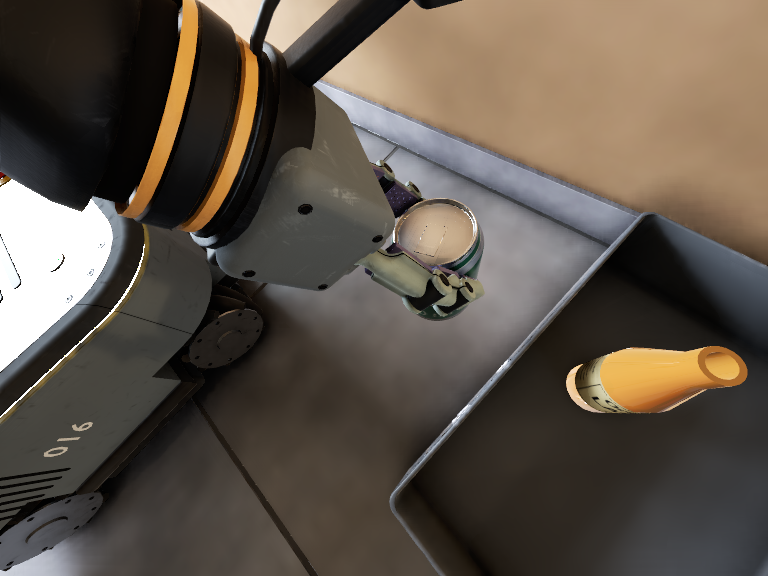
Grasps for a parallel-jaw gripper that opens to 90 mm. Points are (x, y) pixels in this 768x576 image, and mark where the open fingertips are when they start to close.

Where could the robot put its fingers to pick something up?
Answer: [[655, 340], [696, 411]]

